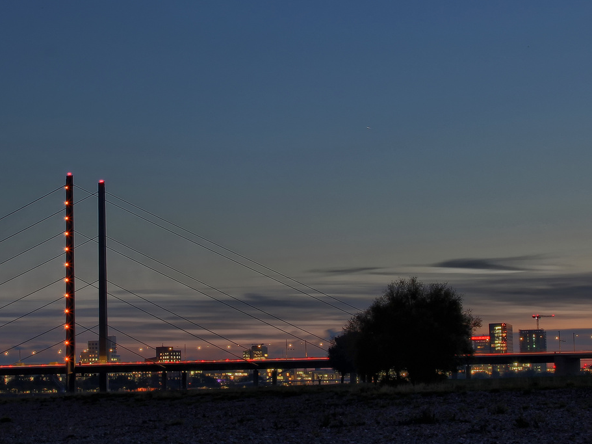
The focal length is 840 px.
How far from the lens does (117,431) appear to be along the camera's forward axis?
109 ft

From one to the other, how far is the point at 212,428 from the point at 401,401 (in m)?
9.90

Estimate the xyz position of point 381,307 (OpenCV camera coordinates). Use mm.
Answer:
(5833, 5901, 57439)

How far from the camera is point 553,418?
24915mm

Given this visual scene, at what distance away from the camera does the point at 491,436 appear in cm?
2157

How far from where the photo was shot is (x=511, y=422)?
24.4 metres

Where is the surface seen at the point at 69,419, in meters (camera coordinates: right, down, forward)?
(-11.63, 10.21, 43.85)

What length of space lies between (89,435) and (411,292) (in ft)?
98.1

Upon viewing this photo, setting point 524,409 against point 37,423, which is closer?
point 524,409

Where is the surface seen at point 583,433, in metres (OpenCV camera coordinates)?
(7.10, 5.22, 20.54)

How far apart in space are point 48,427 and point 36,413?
14517mm

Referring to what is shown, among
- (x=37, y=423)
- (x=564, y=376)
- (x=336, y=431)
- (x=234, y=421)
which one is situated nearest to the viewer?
(x=336, y=431)

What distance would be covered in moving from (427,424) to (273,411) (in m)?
12.7

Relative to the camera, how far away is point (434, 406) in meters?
32.8

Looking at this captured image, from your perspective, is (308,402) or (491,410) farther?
(308,402)

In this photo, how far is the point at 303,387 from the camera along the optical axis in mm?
63238

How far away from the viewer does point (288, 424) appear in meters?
29.8

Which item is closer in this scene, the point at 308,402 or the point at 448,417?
the point at 448,417

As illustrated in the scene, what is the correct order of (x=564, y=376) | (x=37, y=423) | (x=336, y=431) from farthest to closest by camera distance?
(x=564, y=376), (x=37, y=423), (x=336, y=431)

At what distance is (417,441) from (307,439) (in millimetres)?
3794

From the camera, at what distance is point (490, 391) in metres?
39.6

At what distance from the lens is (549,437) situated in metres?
20.4

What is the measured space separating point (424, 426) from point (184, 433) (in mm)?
8987
